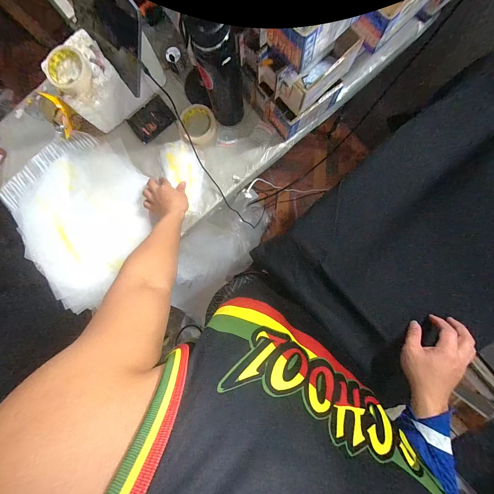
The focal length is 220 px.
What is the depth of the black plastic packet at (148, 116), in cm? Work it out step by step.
Endpoints: (135, 134), (168, 106)
True size ≈ 12.0 cm
Size in the image = sqrt((168 - 135)^2 + (134 - 106)^2) = 43 px
Distance from the camera = focal length * true size / size in the image = 220 * 12.0 / 43 = 61.4 cm
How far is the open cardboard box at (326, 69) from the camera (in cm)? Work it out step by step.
Endpoints: (283, 103), (359, 35)
True size ≈ 20.9 cm
Size in the image = sqrt((359 - 283)^2 + (103 - 35)^2) = 102 px
Distance from the camera = focal length * true size / size in the image = 220 * 20.9 / 102 = 45.1 cm
